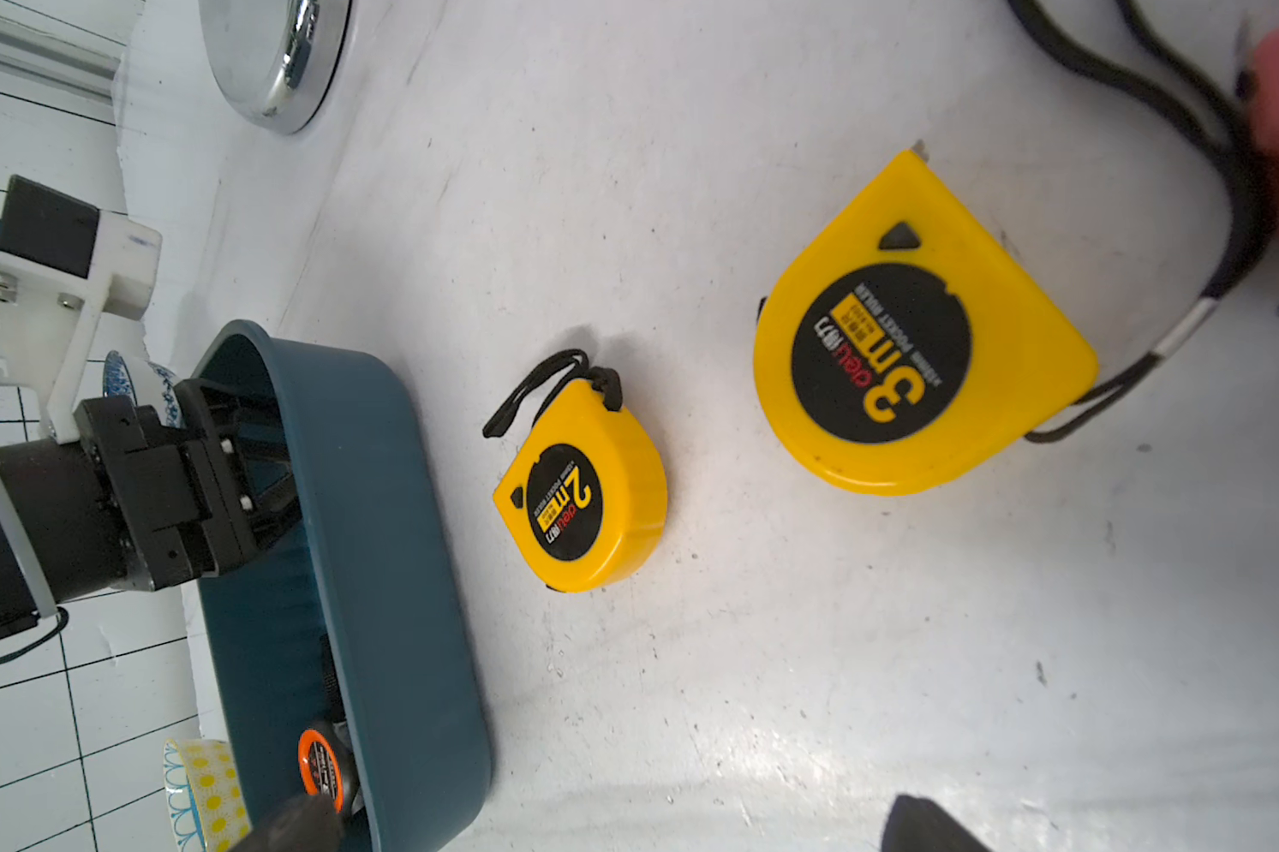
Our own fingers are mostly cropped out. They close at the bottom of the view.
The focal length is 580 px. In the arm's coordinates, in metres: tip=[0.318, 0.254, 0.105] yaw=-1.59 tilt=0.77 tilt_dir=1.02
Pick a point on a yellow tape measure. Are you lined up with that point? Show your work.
Yellow tape measure: at (915, 356)
Spot straight below the gripper: (817, 668)
Gap right in the image ≈ 0.028 m
Gap up in the image ≈ 0.076 m
Image right, in the arm's axes = (cos(yaw), sin(yaw)) = (cos(-1.59), sin(-1.59)) = (-0.019, -1.000)
Image up, in the arm's axes = (-sin(yaw), cos(yaw)) = (1.000, -0.019)
Move = gap right × image right + gap up × image up = 0.028 × (-0.019, -1.000) + 0.076 × (1.000, -0.019) = (0.075, -0.029) m
Goal = tip + move = (0.318, 0.254) + (0.075, -0.029) = (0.393, 0.225) m
Distance to move = √(0.075² + (-0.029)²) = 0.080 m
Lined up (within 0.02 m)? 0.080 ≥ 0.02, so no
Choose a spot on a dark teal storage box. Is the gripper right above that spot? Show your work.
Dark teal storage box: at (355, 577)
Spot straight below the gripper: (817, 668)
Gap right in the image ≈ -0.165 m
Gap up in the image ≈ 0.009 m
Image right, in the arm's axes = (cos(yaw), sin(yaw)) = (cos(-1.59), sin(-1.59)) = (-0.019, -1.000)
Image up, in the arm's axes = (-sin(yaw), cos(yaw)) = (1.000, -0.019)
Move = gap right × image right + gap up × image up = -0.165 × (-0.019, -1.000) + 0.009 × (1.000, -0.019) = (0.012, 0.165) m
Goal = tip + move = (0.318, 0.254) + (0.012, 0.165) = (0.330, 0.419) m
Distance to move = √(0.012² + 0.165²) = 0.165 m
Lined up (within 0.02 m)? 0.165 ≥ 0.02, so no
